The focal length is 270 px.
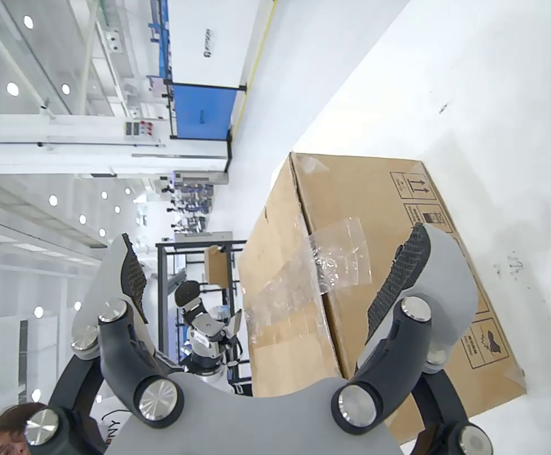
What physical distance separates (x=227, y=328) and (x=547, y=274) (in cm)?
40.3

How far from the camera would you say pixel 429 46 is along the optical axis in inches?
10.79

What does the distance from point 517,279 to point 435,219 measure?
8.3 cm

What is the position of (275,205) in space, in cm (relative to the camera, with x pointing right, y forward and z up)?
(-0.4, 29.8, 2.5)

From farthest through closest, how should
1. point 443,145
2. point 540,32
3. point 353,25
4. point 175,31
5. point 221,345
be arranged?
point 175,31 → point 353,25 → point 221,345 → point 443,145 → point 540,32

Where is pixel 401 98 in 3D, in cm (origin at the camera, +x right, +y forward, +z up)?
(15.2, 31.9, 15.8)

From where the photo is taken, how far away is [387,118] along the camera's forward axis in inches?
13.68

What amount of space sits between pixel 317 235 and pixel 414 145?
0.613 feet

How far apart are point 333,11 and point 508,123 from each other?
6.293 feet

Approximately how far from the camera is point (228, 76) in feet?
11.806

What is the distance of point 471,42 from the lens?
231 mm

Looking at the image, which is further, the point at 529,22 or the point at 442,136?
the point at 442,136

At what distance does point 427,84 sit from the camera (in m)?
0.282

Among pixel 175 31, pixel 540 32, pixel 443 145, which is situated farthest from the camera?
pixel 175 31

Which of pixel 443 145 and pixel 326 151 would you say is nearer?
pixel 443 145

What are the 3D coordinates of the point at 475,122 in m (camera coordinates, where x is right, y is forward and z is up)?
(0.183, 0.237, 0.096)

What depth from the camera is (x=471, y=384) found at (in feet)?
0.665

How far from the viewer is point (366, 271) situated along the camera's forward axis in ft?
0.671

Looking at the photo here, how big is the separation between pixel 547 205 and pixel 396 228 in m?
0.112

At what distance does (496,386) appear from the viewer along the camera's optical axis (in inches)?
8.06

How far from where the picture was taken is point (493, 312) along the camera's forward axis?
0.769 feet

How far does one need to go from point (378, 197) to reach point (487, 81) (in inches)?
5.45

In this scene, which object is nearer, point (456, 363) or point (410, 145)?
point (456, 363)
